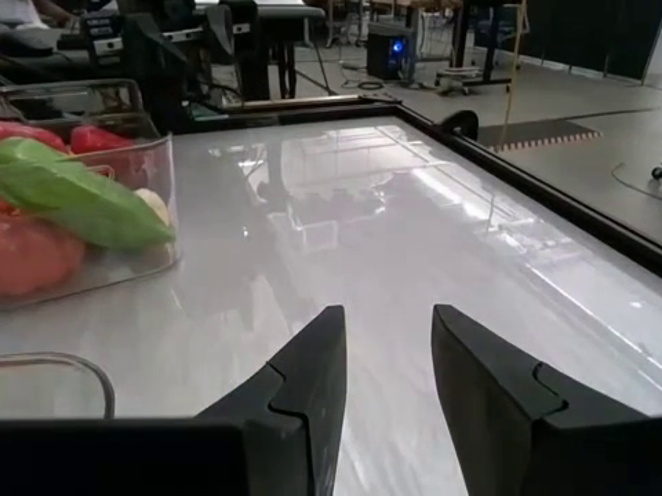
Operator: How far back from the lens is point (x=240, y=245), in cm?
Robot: Roughly 40.7 cm
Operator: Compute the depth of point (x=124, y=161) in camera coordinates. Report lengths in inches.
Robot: Roughly 12.9 in
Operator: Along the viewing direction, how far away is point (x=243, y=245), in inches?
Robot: Roughly 16.0 in
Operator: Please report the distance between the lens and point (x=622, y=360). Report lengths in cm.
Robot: Roughly 28.0 cm
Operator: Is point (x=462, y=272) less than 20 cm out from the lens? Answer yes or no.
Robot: No
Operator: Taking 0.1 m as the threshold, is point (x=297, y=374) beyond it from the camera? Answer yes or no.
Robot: No
